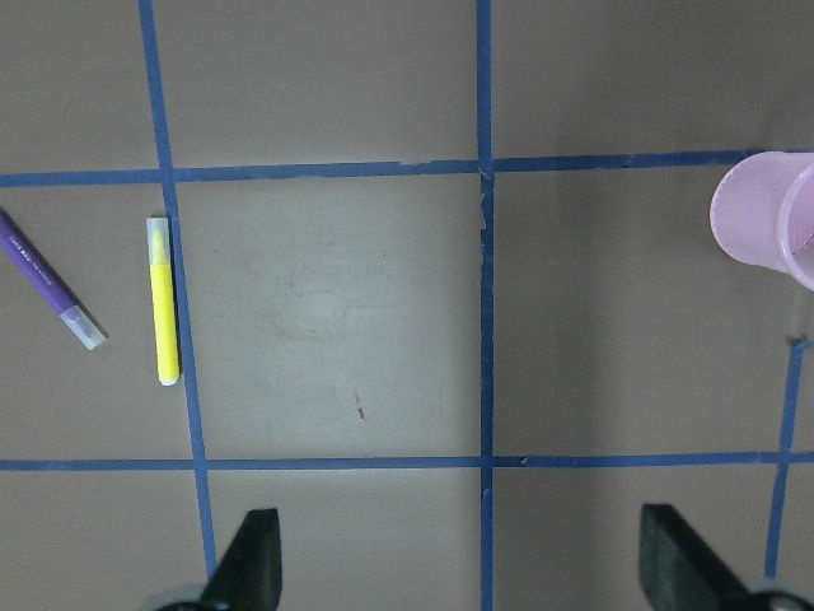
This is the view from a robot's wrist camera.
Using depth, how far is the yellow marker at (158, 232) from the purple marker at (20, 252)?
Best guess: 11 centimeters.
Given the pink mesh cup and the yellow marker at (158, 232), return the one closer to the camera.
The pink mesh cup is closer.
